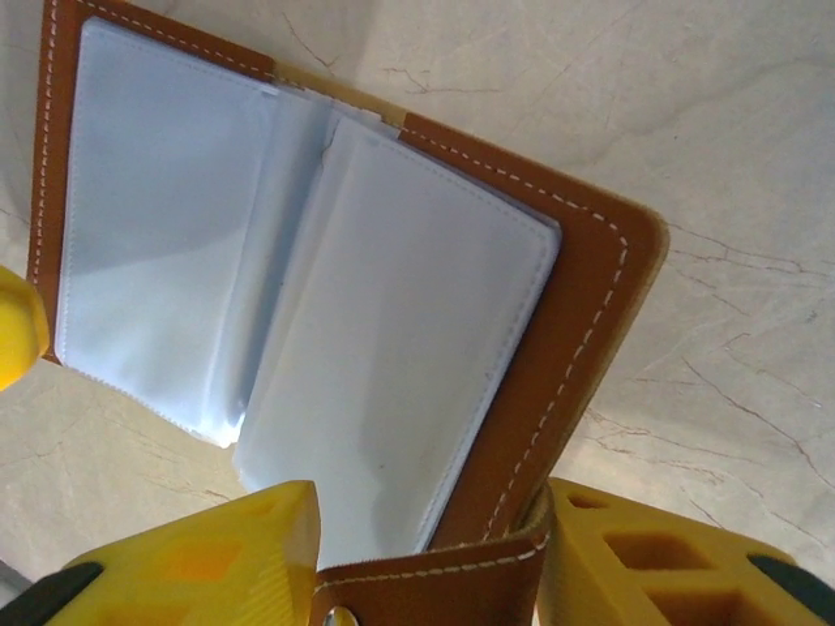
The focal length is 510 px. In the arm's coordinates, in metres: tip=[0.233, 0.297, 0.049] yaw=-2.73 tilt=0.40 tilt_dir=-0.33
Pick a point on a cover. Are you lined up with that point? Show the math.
Cover: at (573, 327)
Going straight down, the gripper lands at: (419, 507)
Offset right in the image ≈ 0.025 m
Offset up in the image ≈ 0.030 m
Image right, in the arm's axes = (cos(yaw), sin(yaw)) = (cos(-2.73), sin(-2.73)) = (-0.916, -0.400)
Image up, in the arm's axes = (-sin(yaw), cos(yaw)) = (0.400, -0.916)
Move = offset right * image right + offset up * image up = 0.025 * (-0.916, -0.400) + 0.030 * (0.400, -0.916) = (-0.011, -0.037) m
Target = tip + move = (0.233, 0.297) + (-0.011, -0.037) = (0.222, 0.260) m
Length of the move = sqrt((-0.011)^2 + (-0.037)^2) = 0.039 m
Lined up (within 0.02 m)? 0.039 >= 0.02, so no
